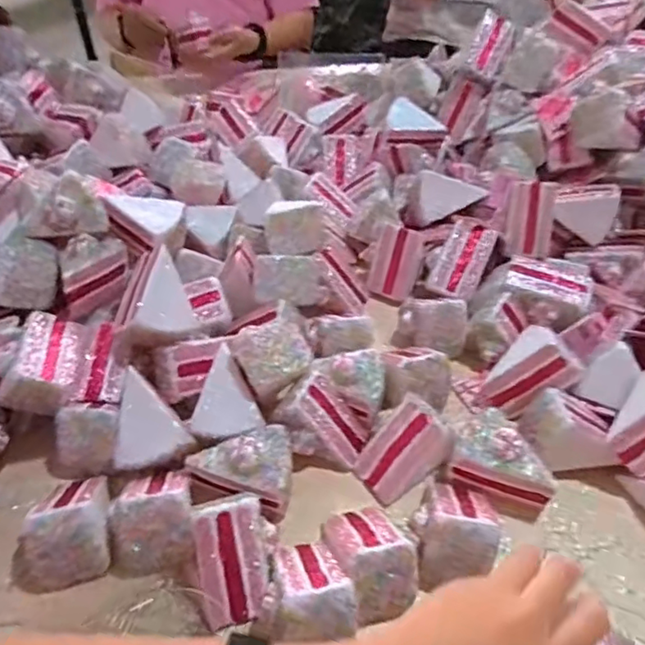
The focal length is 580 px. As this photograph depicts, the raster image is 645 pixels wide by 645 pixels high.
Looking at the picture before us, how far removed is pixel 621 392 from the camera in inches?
20.93

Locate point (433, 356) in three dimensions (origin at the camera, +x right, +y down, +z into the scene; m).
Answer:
(0.105, 0.032, 0.544)

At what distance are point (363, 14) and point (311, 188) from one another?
224.3 centimetres

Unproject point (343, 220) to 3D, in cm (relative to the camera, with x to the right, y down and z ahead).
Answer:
(2.8, -13.3, 74.9)

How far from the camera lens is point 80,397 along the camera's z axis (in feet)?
1.665

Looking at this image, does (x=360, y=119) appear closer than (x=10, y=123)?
No

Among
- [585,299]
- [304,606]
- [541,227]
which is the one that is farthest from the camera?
[541,227]

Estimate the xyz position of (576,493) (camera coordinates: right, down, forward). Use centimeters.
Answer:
(22.9, 15.4, 51.8)

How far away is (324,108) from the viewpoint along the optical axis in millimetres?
945

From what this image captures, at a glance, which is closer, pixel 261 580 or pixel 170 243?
pixel 261 580

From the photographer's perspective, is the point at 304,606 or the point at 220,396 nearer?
the point at 304,606

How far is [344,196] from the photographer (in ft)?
2.561

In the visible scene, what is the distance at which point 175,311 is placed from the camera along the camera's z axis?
0.546 meters

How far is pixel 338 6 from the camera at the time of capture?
101.56 inches

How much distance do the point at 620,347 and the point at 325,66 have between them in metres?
0.892

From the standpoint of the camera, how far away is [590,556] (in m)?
0.480

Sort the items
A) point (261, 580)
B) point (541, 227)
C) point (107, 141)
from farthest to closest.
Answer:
point (107, 141) → point (541, 227) → point (261, 580)

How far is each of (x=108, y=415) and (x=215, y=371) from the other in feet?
0.318

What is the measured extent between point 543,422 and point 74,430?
409mm

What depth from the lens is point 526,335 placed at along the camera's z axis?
0.574m

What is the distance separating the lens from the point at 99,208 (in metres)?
0.581

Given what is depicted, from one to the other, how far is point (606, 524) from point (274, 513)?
289 mm

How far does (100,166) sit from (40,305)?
22.7 cm
